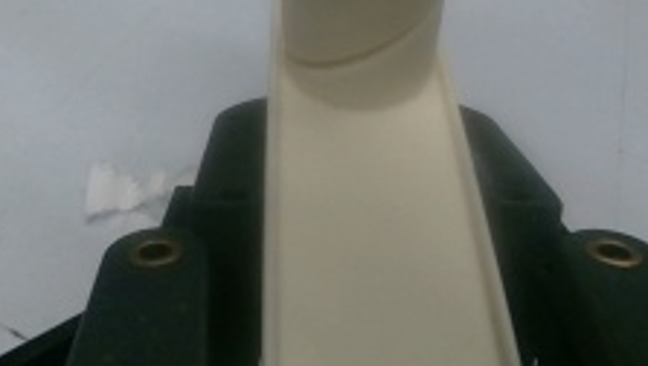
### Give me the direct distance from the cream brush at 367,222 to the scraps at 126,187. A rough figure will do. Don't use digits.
twelve centimetres

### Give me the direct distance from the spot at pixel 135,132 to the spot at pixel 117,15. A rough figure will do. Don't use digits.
seven centimetres

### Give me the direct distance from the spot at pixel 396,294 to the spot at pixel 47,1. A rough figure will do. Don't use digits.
twenty-two centimetres

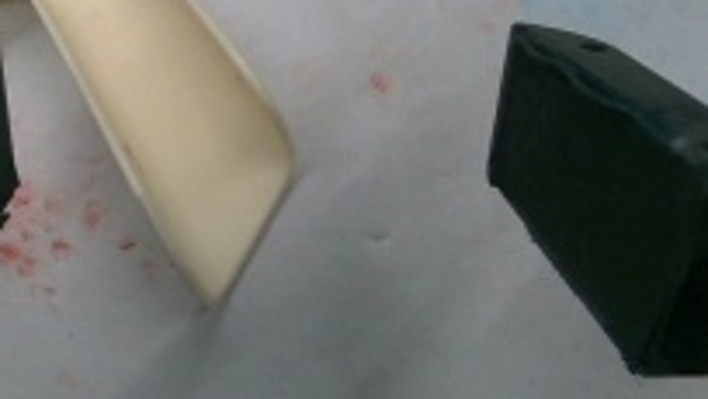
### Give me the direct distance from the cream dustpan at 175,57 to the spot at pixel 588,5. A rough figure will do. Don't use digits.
eight centimetres

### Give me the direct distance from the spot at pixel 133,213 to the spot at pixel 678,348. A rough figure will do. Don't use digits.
nine centimetres

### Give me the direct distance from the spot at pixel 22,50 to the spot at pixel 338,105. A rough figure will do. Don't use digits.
seven centimetres

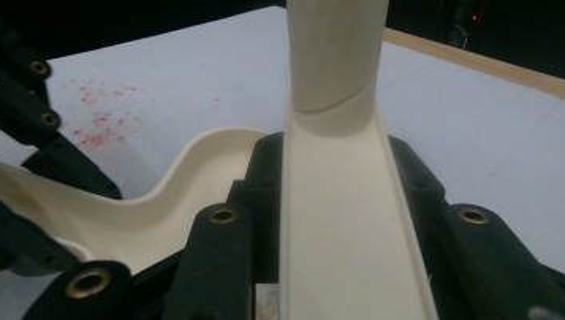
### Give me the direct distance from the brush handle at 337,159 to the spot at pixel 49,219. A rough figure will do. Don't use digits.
thirteen centimetres

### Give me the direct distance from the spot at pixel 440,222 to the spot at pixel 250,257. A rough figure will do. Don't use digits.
four centimetres

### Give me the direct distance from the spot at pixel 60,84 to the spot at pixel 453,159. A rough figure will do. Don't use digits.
thirty-four centimetres

